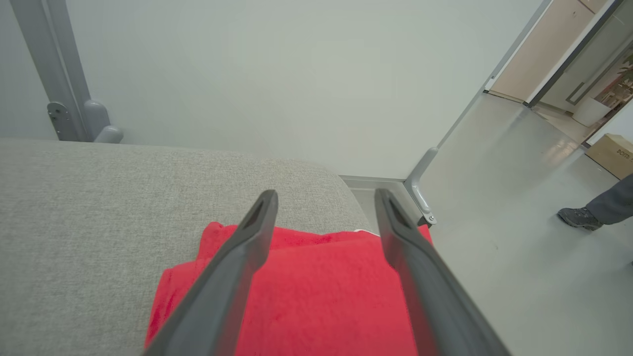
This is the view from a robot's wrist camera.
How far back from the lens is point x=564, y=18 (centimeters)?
Approx. 278.6 cm.

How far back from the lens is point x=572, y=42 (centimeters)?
Approx. 305.8 cm.

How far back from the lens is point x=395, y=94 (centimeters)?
Approx. 68.5 cm.

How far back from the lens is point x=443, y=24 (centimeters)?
Approx. 58.0 cm.

